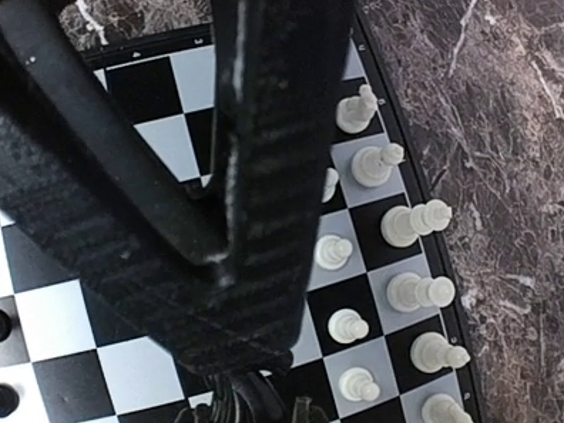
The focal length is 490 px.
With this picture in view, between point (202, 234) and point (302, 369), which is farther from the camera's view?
point (302, 369)

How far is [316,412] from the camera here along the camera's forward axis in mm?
90

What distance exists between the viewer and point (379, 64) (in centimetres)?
24.7

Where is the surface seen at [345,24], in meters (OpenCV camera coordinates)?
(0.006, -0.018, 0.044)

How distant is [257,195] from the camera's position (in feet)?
0.168

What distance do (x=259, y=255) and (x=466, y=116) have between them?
0.830 feet

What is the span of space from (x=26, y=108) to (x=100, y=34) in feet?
0.735

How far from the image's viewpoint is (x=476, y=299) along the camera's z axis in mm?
256

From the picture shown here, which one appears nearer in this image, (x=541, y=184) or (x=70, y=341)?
(x=70, y=341)

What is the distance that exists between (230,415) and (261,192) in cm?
5.4

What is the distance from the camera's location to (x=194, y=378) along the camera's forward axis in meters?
0.205

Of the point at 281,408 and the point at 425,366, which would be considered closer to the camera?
the point at 281,408

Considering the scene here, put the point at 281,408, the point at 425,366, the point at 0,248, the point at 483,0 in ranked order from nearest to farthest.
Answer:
the point at 281,408 → the point at 0,248 → the point at 425,366 → the point at 483,0

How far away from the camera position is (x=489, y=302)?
0.258m

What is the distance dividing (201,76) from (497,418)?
24.9cm

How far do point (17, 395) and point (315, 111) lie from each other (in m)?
0.206

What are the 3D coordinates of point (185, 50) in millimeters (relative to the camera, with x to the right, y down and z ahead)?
(-47, -79, 227)

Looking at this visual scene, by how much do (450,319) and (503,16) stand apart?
0.681 feet

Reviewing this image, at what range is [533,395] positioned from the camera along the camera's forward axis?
0.256 metres

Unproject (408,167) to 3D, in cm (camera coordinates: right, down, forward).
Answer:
(6.4, -2.2, 24.1)

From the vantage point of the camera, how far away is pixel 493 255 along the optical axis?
0.263m

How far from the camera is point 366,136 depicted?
0.239m

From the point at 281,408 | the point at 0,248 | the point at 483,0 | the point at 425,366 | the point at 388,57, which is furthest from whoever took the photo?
the point at 483,0
